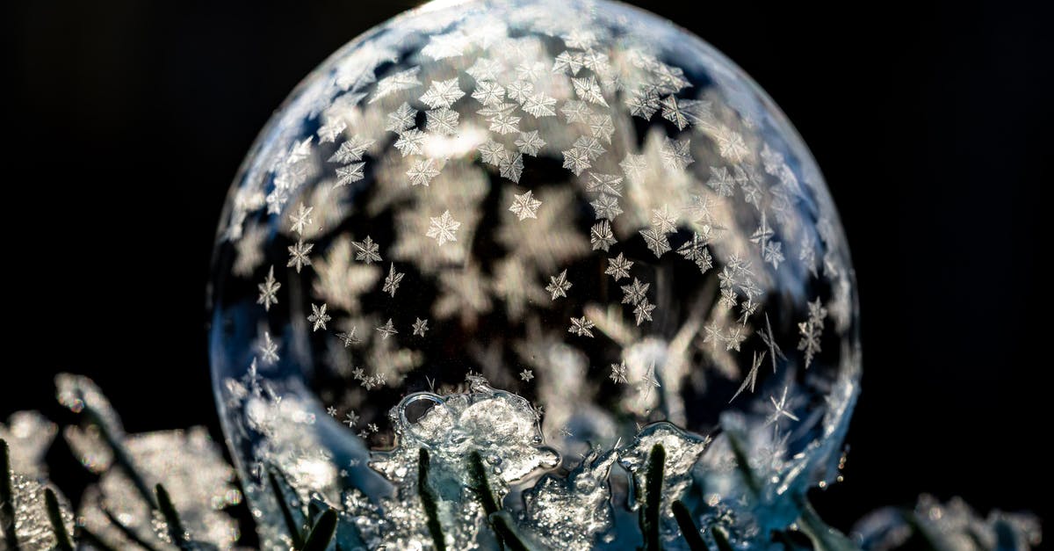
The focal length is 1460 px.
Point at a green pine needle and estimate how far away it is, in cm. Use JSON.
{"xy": [119, 455], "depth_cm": 11.6}
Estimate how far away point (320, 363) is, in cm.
10.1
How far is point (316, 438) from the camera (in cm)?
10.2
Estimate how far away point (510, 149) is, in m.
0.100
